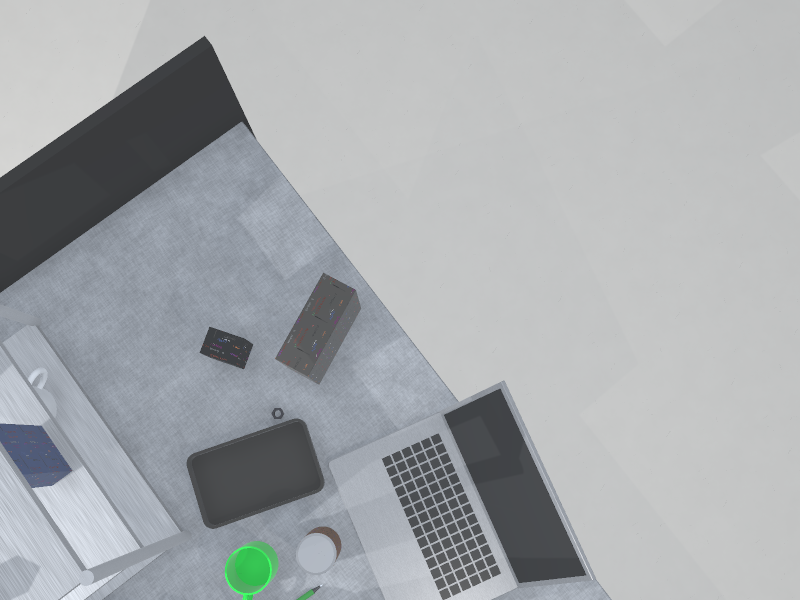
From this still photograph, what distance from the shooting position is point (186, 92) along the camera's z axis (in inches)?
54.85

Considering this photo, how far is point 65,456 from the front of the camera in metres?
1.27

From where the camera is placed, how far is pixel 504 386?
1343mm

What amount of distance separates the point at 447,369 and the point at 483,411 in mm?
744

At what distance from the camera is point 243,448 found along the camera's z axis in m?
1.51

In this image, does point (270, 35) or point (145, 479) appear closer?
point (145, 479)

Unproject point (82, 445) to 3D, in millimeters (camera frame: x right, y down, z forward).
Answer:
(-563, 258, 1497)

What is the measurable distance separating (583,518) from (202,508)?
1.02 m

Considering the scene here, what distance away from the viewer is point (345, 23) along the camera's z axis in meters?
2.31

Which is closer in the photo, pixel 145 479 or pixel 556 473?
pixel 145 479

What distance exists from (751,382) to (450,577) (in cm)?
108.6

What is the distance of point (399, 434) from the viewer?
59.26 inches

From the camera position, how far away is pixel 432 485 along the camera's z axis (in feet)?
4.89

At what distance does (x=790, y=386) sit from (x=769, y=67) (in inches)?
33.88

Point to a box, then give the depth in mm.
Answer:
[226,348], 1454 mm

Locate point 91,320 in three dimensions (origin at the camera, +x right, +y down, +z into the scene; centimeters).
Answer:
(-56.7, 3.8, 155.2)

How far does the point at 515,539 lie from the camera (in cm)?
142.7

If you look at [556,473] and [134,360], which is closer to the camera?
[134,360]
